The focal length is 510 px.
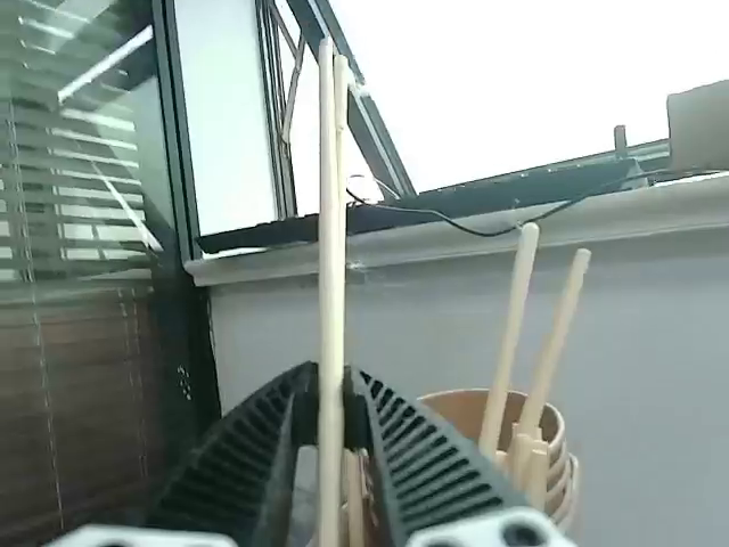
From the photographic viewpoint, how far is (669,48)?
0.496m

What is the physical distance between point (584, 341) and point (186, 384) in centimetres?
52.0

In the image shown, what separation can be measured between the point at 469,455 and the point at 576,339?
0.324 m

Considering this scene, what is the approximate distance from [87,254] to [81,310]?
0.227 feet

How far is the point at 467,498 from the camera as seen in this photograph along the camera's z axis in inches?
3.27

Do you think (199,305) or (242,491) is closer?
(242,491)

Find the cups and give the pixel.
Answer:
(465,411)

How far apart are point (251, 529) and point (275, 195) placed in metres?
0.772

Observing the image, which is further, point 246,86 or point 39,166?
point 246,86

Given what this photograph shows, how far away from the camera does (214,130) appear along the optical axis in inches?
30.90

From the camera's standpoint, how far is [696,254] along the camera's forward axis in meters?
0.339

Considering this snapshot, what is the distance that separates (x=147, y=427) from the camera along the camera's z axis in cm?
63.7

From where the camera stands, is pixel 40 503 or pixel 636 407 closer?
pixel 636 407

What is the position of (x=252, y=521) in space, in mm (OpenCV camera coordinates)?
(-19, 37, 78)

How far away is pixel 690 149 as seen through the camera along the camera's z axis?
1.125 ft

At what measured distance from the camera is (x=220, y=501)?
0.082 meters

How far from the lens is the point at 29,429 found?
0.544m

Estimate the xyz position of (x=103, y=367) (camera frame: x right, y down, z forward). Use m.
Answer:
(-0.326, 0.110, 0.612)
